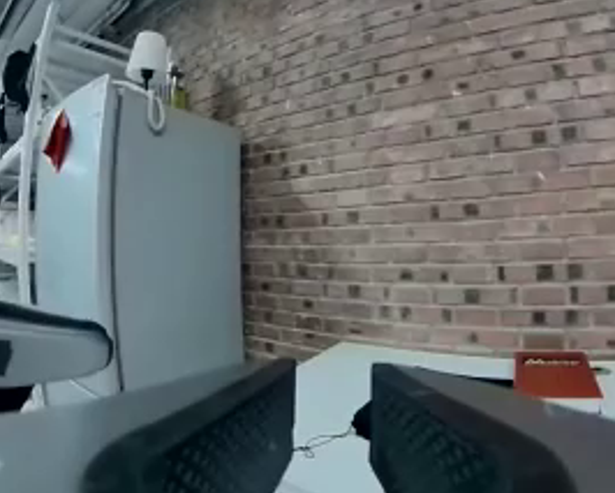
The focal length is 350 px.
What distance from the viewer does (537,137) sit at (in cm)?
75.7

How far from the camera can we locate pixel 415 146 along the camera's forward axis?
94.7 centimetres

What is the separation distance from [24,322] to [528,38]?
111.3cm

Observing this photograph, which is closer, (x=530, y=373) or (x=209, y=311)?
(x=530, y=373)

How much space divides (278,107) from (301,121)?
12.7 cm

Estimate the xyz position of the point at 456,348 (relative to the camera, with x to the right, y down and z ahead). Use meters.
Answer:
(0.412, 0.294, 0.924)

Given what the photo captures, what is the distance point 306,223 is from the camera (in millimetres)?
1181

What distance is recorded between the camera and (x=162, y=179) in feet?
3.177

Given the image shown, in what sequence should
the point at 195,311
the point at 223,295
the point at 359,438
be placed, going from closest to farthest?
the point at 359,438
the point at 195,311
the point at 223,295

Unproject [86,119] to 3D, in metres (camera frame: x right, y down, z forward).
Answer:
(-0.605, -0.326, 0.827)

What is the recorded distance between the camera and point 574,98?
2.260ft

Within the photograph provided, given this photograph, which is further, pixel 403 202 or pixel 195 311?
pixel 195 311

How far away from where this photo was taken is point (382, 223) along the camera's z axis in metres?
1.025

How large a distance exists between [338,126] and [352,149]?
98 mm

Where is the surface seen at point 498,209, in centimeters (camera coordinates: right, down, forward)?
(50.0, -8.8, 83.4)

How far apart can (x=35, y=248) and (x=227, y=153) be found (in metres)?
0.756

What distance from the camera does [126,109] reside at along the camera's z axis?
843 millimetres

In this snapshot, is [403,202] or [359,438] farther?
[403,202]

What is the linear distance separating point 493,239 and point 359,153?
0.475m

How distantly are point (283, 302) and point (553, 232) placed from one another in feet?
2.918

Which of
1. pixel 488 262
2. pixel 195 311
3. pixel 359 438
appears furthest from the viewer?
pixel 195 311

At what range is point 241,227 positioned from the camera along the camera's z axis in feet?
4.450

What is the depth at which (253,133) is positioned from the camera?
1.296 m
